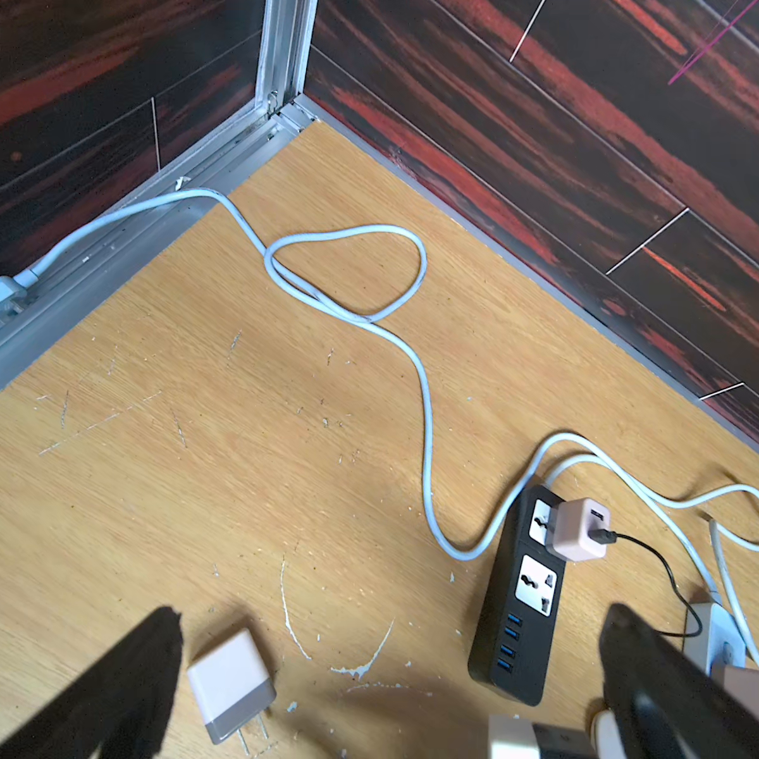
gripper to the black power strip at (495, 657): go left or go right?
To center on the black power strip at (495, 657), the arm must translate right.
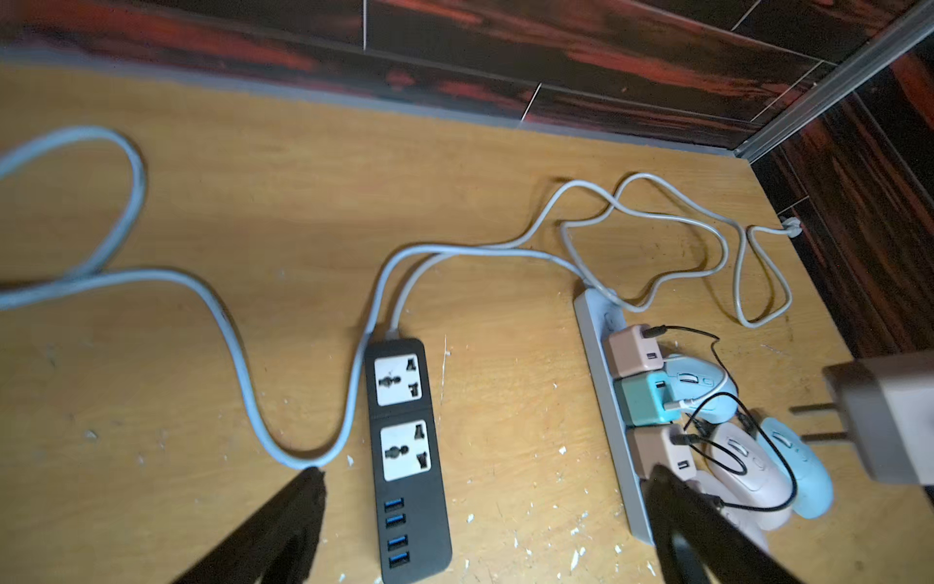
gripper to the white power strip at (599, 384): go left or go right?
To center on the white power strip at (599, 384), the arm must translate right.
